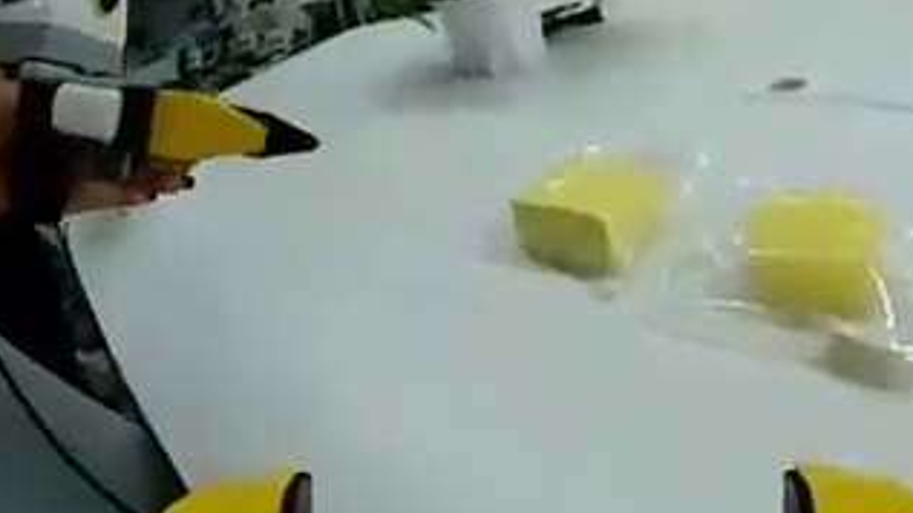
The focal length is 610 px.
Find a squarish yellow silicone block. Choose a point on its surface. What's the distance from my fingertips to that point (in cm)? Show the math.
Where the fingertips would meet: at (596, 461), depth ≈ 12.8 cm
Squarish yellow silicone block: at (588, 220), depth ≈ 37.7 cm
Forward = object depth - fingertip depth = 37.7 - 12.8 = 24.9 cm
Right of the fingertips ≈ 1.5 cm
Down from the fingertips ≈ -5.1 cm
Total distance = √(forward² + right² + down²) = √(24.9² + 1.5² + (-5.1)²) = 25.5 cm
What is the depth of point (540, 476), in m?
0.259
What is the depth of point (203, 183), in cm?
85.1
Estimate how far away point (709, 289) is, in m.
0.344
